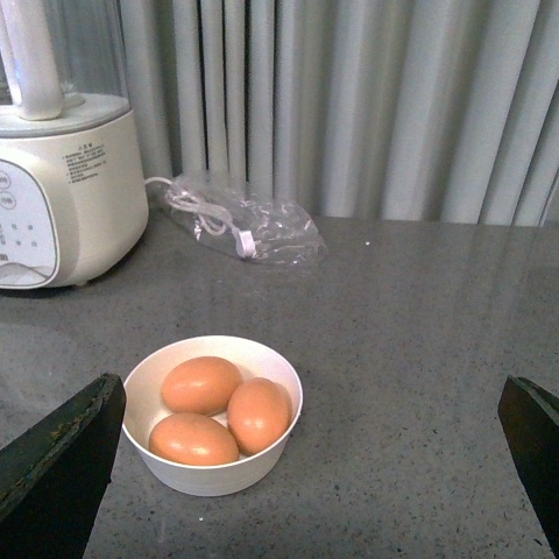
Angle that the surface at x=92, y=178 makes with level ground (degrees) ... 87
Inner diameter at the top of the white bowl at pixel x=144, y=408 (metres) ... 0.109
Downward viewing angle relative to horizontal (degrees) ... 30
